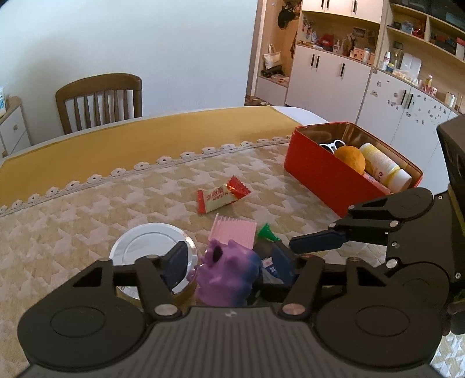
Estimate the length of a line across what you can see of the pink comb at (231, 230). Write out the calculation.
Real span ≈ 4.2 cm
Edges: (212, 227), (255, 235)
Span in pixels = sqrt((255 - 212)^2 + (235 - 227)^2) = 44 px
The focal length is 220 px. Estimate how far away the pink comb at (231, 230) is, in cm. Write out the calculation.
Depth = focal length * real span / span in pixels = 220 * 4.2 / 44 = 21.0 cm
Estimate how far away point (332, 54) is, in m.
1.68
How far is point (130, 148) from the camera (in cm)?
31.8
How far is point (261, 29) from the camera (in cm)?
227.1
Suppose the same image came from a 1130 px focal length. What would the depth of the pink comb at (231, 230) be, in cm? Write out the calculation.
Depth = focal length * real span / span in pixels = 1130 * 4.2 / 44 = 107.9 cm
